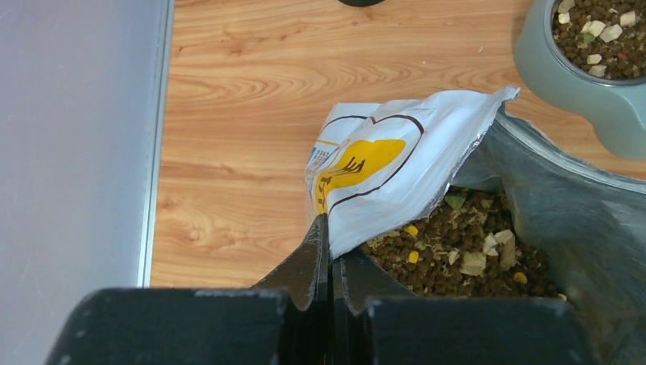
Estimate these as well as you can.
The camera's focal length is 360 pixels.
Nearer to camera: the point at column 34, row 326, or the point at column 555, row 265?
=> point at column 555, row 265
What's the z-distance of the point at column 109, row 160 from the camera in inches?
=> 19.7
What's nearer the camera in this picture, the point at column 444, row 160 or the point at column 99, row 117?
=> point at column 444, row 160
Need to know the nearer one: the point at column 467, row 200 or the point at column 273, row 20.
=> point at column 467, row 200
Length of the straight line joining the point at column 555, row 265 and the point at column 467, row 200 in inches?
=> 2.7
